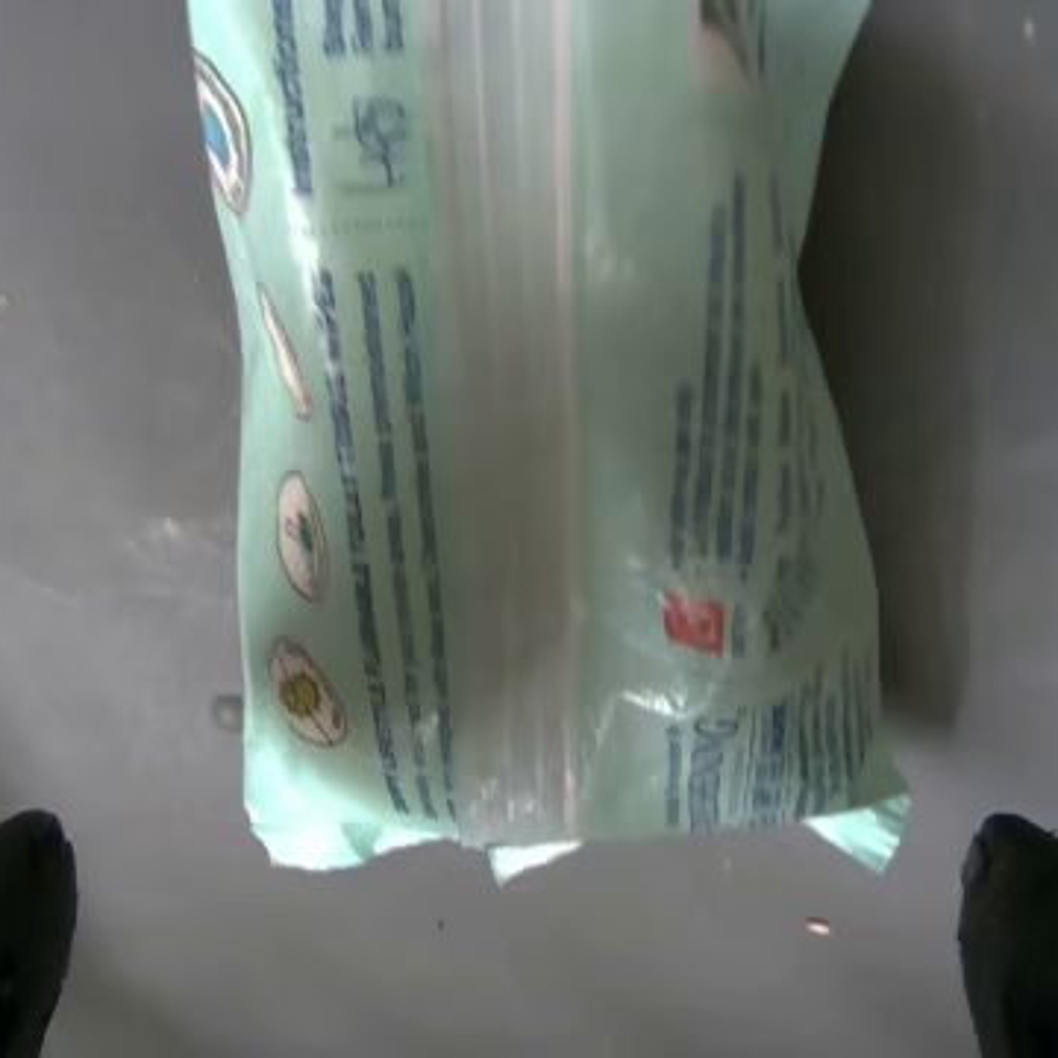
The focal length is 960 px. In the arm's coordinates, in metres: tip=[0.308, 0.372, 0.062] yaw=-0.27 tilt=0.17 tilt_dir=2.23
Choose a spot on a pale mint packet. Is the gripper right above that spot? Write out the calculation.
Pale mint packet: pixel (562, 598)
Where the gripper would land: (501, 836)
Error right in the picture ≈ 0.006 m
Error up in the picture ≈ 0.027 m
Picture right, in the arm's axes = (cos(yaw), sin(yaw)) = (cos(-0.27), sin(-0.27)) = (0.964, -0.267)
Picture up, in the arm's axes = (-sin(yaw), cos(yaw)) = (0.267, 0.964)
Move = error right · picture right + error up · picture up = 0.006 · (0.964, -0.267) + 0.027 · (0.267, 0.964) = (0.013, 0.024) m
Target = tip + move = (0.308, 0.372) + (0.013, 0.024) = (0.321, 0.396) m
Length of the move = √(0.013² + 0.024²) = 0.027 m
Lined up (within 0.02 m)? 0.027 ≥ 0.02, so no
